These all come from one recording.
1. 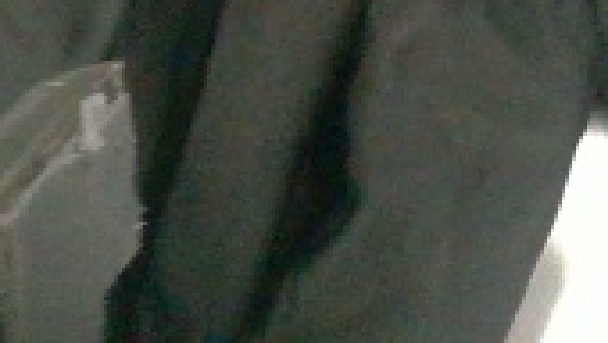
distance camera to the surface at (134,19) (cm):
12.4
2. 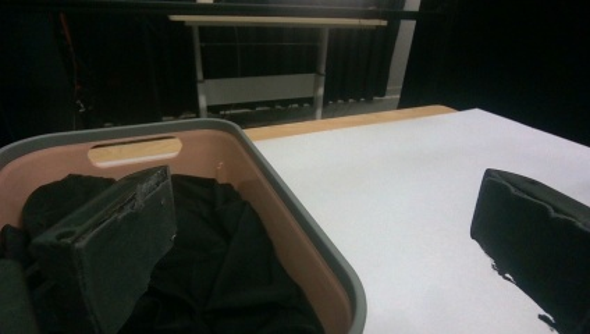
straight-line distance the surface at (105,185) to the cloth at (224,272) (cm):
15.9
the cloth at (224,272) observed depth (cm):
18.5
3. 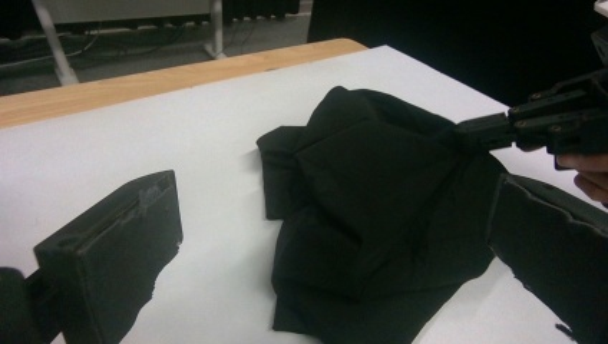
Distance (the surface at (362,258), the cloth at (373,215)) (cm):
3.4
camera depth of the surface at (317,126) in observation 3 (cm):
28.1
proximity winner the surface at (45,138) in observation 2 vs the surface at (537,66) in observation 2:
surface at (45,138) in observation 2
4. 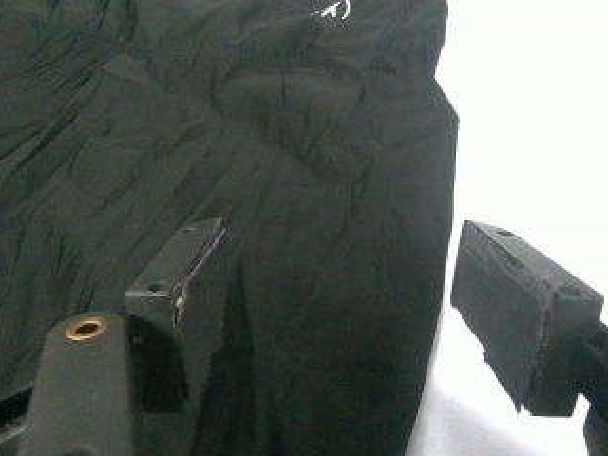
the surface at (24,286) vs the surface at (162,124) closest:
surface at (24,286)
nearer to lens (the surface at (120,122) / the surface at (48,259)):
surface at (48,259)
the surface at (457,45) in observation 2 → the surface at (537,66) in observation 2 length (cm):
46.9
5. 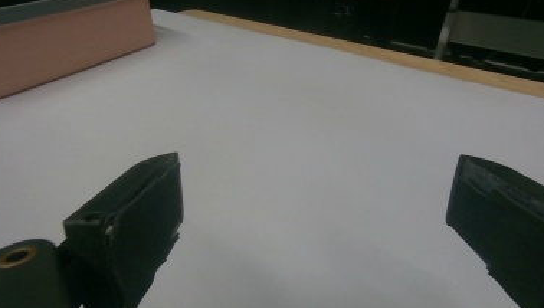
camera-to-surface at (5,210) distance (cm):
23.1
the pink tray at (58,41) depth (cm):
37.6
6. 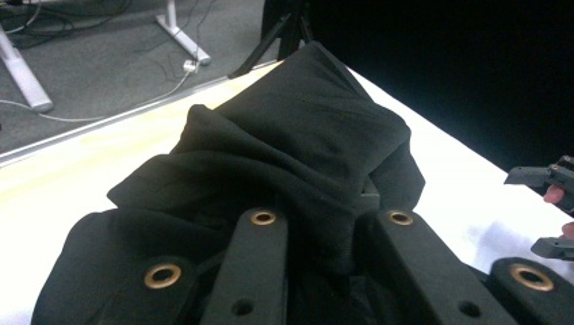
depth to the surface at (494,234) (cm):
40.8
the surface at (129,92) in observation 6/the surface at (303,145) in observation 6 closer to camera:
surface at (303,145) in observation 6
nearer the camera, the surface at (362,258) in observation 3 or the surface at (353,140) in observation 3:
surface at (362,258) in observation 3
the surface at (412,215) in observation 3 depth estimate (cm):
23.2
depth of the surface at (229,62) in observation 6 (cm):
160.2
